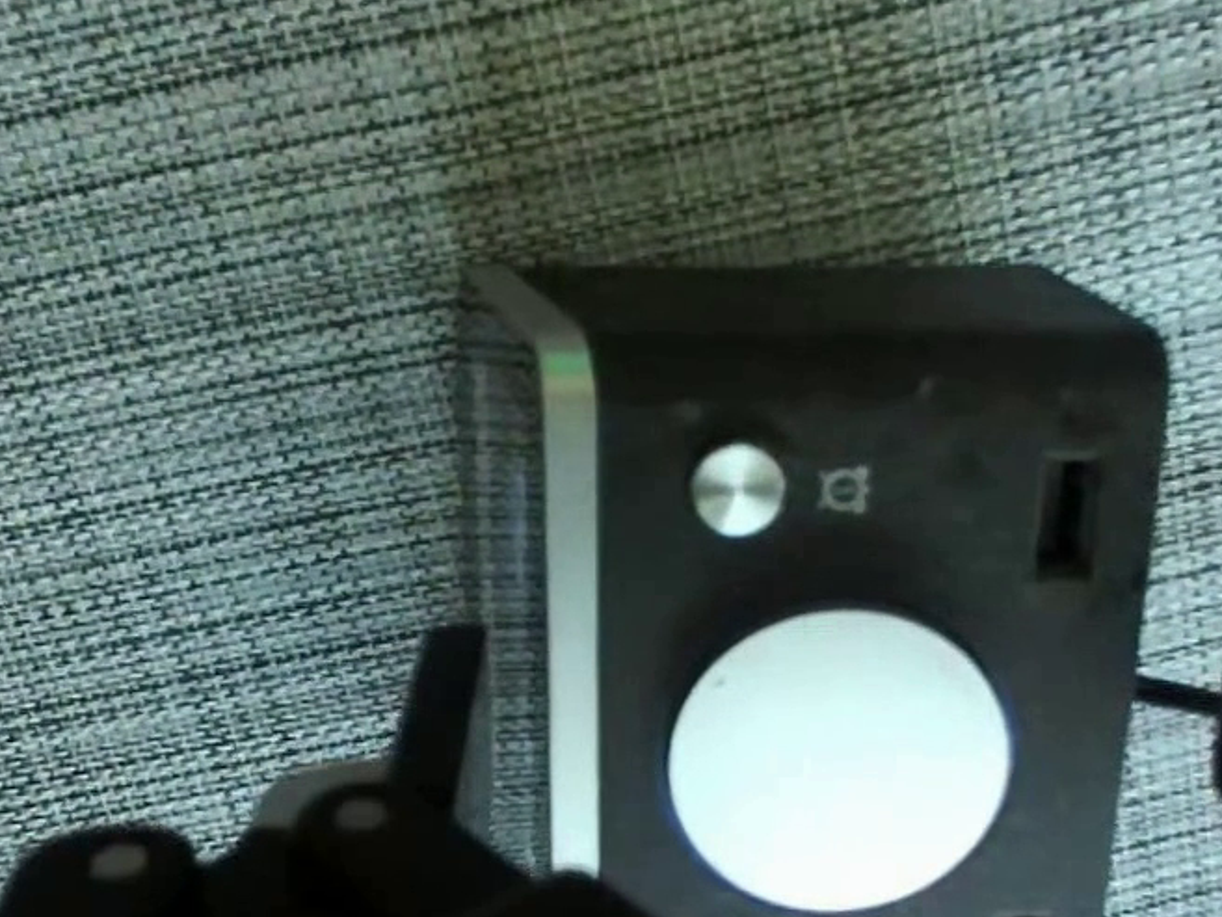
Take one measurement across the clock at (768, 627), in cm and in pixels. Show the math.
Real size ≈ 6.8 cm
Edge pixels: (548, 627), (1139, 629)
Apparent size = √((1139 − 548)² + (629 − 627)²) = 591 px
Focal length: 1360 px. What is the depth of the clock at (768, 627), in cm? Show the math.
Distance = focal length × real size ÷ apparent size = 1360 × 6.8 ÷ 591 = 15.6 cm
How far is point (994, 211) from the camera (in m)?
0.207
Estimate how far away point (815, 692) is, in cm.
15.7
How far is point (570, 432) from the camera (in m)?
0.150
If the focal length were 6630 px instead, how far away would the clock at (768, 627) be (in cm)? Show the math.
Distance = focal length × real size ÷ apparent size = 6630 × 6.8 ÷ 591 = 76.3 cm
